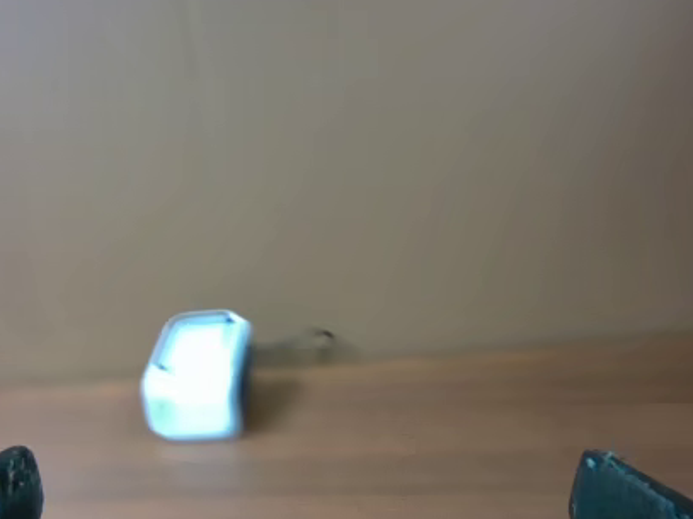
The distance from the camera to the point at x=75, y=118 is 604 mm.
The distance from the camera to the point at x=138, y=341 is 681 mm.
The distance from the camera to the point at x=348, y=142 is 586 mm.
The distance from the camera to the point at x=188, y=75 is 580 mm.
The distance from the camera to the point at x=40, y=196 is 637 mm.
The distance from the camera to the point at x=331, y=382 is 611 mm.
